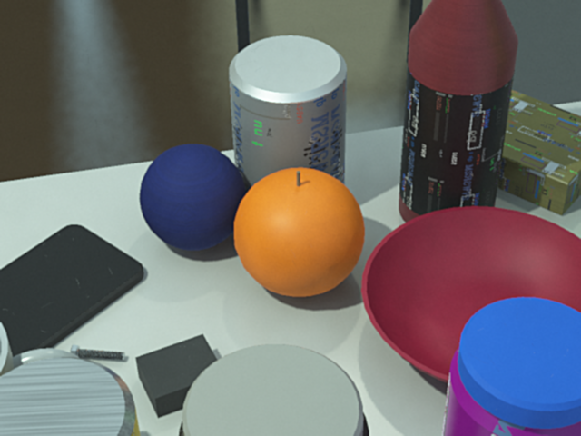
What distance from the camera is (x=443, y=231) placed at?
2.211 ft

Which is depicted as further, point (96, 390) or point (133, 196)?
point (133, 196)

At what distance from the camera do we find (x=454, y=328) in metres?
0.638

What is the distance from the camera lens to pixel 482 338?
44.4cm

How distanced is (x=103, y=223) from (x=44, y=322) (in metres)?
0.102

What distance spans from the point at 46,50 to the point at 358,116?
29.91 inches

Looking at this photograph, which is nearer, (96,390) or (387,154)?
(96,390)

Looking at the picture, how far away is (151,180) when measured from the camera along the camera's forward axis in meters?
0.665

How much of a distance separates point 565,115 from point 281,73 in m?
0.225

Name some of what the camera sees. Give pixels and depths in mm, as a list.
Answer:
- block [173, 372]: 598 mm
- bowl [463, 276]: 670 mm

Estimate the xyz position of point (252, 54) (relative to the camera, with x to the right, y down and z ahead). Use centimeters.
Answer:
(-2.4, -10.4, 67.5)

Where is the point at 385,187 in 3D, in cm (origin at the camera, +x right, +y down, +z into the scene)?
(6.6, -2.1, 74.5)

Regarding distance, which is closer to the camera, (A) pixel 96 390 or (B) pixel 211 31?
(A) pixel 96 390

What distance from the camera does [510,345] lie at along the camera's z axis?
44.1 cm

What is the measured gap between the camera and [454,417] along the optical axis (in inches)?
17.85

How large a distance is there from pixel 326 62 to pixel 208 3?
6.590ft

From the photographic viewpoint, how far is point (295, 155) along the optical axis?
0.667 m

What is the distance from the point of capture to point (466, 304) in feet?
2.140
